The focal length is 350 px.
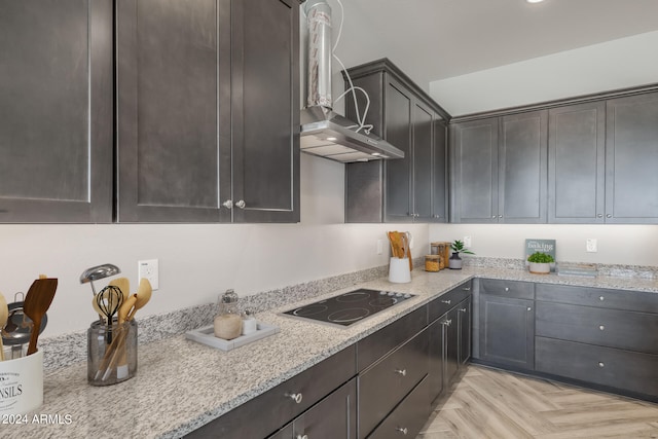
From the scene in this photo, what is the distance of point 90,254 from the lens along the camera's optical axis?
123 cm

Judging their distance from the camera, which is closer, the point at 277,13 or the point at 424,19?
the point at 277,13

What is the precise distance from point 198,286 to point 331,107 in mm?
1173

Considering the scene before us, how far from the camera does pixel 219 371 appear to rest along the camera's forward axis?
3.71 ft

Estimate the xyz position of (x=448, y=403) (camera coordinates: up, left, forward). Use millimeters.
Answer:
(-1383, -900, 2645)

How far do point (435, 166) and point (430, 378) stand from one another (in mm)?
1843

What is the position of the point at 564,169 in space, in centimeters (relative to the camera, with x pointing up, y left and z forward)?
(45, -210, 314)

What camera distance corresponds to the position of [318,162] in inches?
90.6

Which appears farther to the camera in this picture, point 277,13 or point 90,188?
point 277,13

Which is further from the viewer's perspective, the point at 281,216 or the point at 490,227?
the point at 490,227

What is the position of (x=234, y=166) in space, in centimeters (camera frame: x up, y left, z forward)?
(19, 34, 127)

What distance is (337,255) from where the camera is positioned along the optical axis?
98.0 inches

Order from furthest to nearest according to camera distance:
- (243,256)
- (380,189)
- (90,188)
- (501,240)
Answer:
(501,240)
(380,189)
(243,256)
(90,188)

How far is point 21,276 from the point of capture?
3.49ft

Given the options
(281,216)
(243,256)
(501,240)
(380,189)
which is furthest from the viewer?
(501,240)

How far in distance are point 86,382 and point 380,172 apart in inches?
74.9

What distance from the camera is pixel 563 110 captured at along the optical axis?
10.3 feet

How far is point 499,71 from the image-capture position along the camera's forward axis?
369cm

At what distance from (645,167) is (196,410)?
3583mm

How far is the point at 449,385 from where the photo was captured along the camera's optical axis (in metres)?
2.79

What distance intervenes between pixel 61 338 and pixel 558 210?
3585 mm

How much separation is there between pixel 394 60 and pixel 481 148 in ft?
4.01

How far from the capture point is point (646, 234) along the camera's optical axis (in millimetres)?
3035
